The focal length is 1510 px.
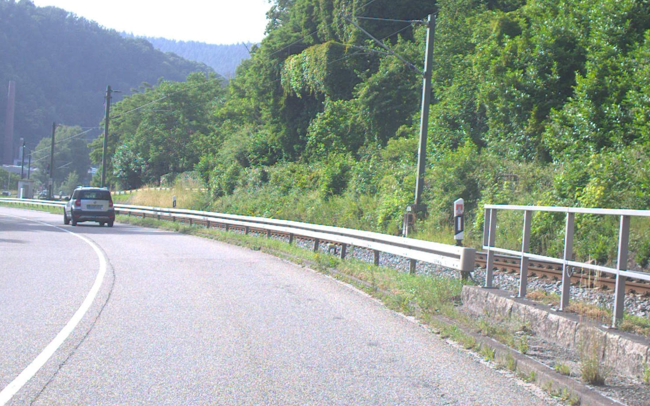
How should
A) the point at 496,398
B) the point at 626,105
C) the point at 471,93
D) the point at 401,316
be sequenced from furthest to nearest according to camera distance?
the point at 471,93, the point at 626,105, the point at 401,316, the point at 496,398

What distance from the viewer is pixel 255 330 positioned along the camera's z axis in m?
17.1

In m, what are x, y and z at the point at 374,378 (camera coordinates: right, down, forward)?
(0.42, 1.47, 12.80)

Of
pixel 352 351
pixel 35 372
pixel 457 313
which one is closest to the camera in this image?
pixel 35 372

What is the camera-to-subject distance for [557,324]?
1525 centimetres

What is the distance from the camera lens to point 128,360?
551 inches

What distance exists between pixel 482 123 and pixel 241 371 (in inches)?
1667

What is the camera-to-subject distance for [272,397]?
37.8 feet

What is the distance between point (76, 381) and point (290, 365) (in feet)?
7.36

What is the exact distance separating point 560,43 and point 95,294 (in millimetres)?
28545

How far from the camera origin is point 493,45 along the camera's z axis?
51876mm

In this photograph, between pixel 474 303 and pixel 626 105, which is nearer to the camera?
pixel 474 303

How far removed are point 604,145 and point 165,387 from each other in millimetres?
33092

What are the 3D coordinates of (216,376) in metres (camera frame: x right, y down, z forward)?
(-0.92, 1.46, 12.80)

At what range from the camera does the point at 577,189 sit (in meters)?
38.9

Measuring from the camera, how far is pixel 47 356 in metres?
14.2

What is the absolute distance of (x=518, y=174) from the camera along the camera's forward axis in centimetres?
4434

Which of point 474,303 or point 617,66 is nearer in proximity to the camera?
point 474,303

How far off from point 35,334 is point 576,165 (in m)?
30.2

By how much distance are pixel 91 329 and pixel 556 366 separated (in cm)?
613

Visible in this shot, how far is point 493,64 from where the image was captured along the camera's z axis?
50.9 meters

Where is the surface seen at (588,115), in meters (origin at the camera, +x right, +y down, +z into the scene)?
(7.71, -2.54, 44.48)

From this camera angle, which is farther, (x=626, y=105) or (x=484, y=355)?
(x=626, y=105)
